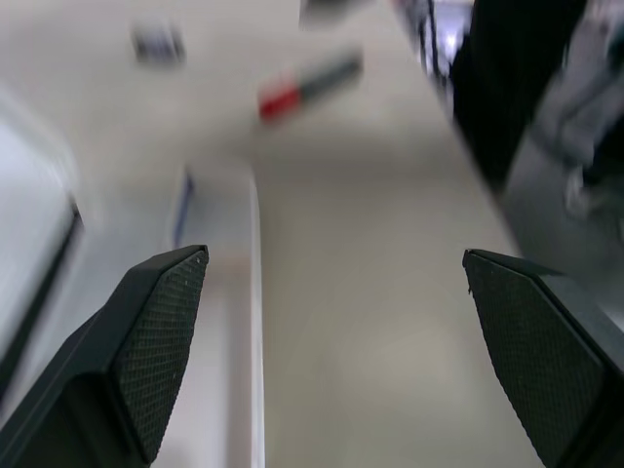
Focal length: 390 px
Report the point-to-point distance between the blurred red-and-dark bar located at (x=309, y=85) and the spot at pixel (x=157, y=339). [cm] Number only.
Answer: 27.1
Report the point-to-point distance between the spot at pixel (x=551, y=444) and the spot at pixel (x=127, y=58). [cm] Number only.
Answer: 38.2
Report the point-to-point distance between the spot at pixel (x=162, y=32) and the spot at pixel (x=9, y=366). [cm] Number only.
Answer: 34.0
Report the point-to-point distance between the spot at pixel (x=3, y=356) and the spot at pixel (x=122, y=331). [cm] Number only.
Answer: 11.7
